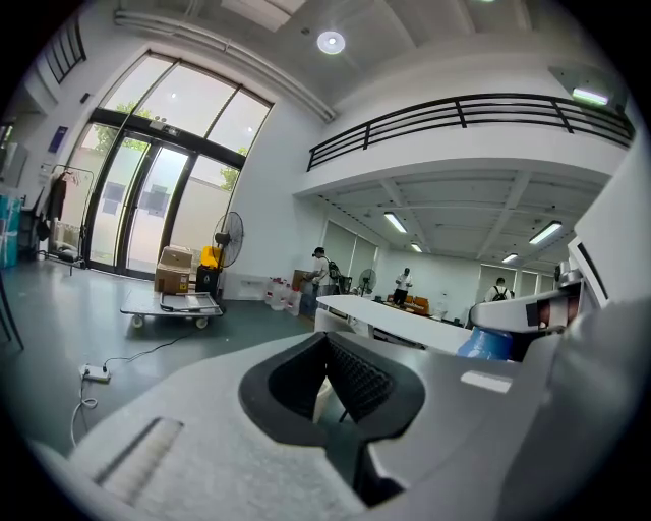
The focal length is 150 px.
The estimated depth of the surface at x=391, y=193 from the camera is 2.5 meters.
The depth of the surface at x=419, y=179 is 2.1 meters.
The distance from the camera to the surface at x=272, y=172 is 3.0 meters.
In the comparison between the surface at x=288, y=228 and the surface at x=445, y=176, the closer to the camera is the surface at x=445, y=176.
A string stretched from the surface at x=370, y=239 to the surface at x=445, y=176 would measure 4.4 meters.
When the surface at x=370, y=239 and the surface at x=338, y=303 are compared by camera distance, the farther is the surface at x=370, y=239.
